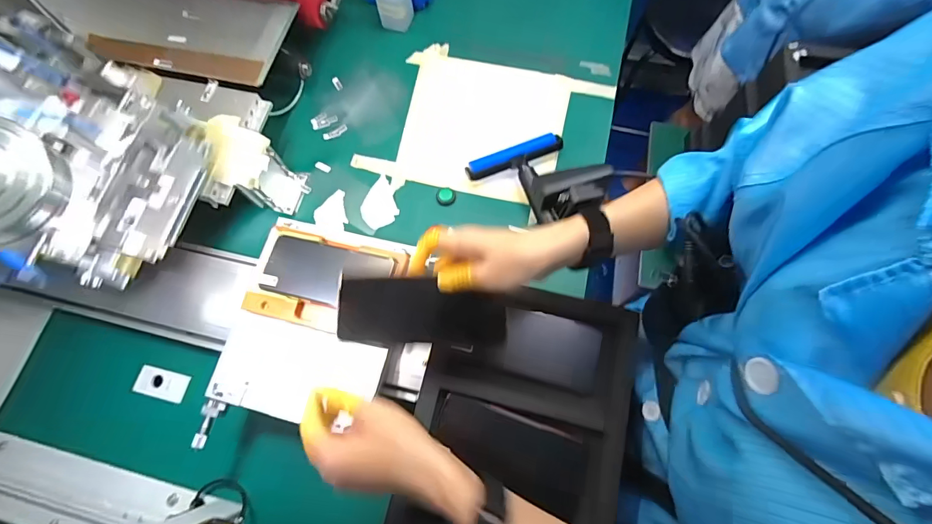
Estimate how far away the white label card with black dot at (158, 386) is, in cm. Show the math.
Edge pixels: (137, 376), (186, 391)
Real size ≈ 7.7 cm
Size in pixels = √((186 − 137)² + (391 − 376)²) = 51 px
Focal length ≈ 410 px
Distance from the camera = focal length × real size / size in pixels = 410 × 7.7 / 51 = 61.9 cm
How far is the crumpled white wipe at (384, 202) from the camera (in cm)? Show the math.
Edge pixels: (385, 175), (369, 228)
Real size ≈ 9.3 cm
Size in pixels = √((385 − 369)² + (228 − 175)²) = 55 px
Distance from the camera = focal length × real size / size in pixels = 410 × 9.3 / 55 = 69.3 cm
